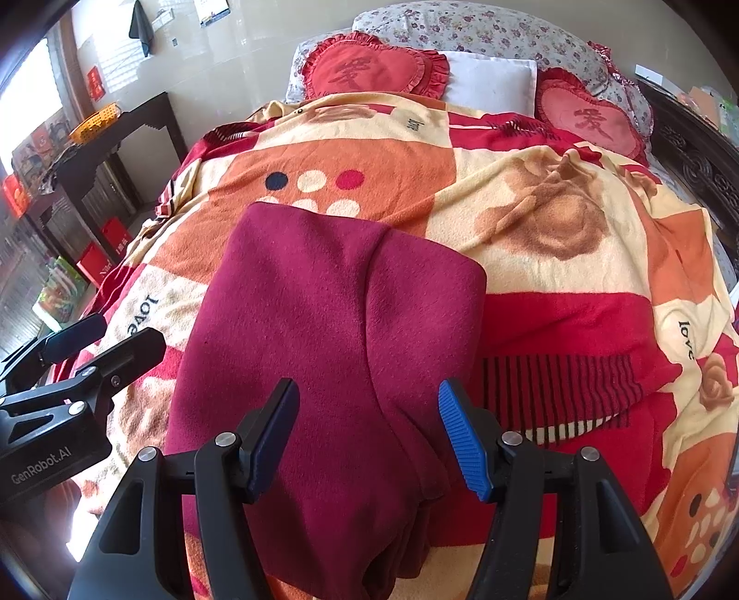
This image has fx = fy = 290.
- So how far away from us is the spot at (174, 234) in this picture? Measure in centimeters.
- 30.2 cm
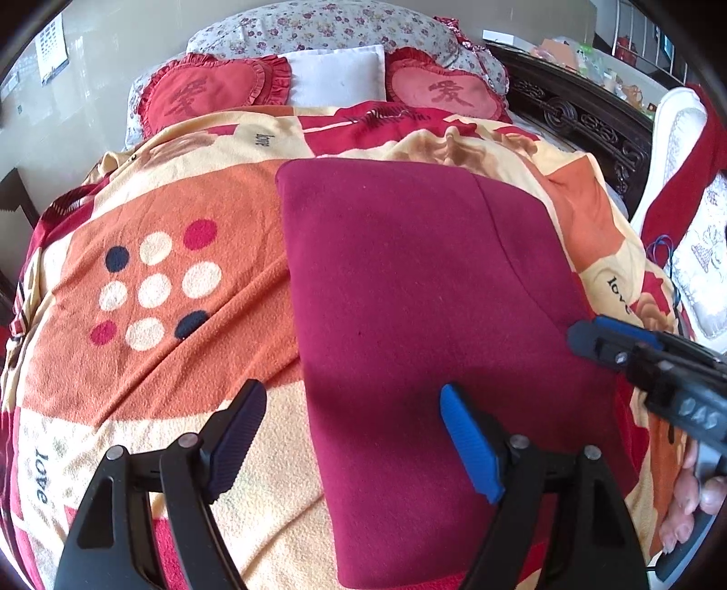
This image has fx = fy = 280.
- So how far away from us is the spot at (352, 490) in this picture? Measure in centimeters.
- 10.4 cm
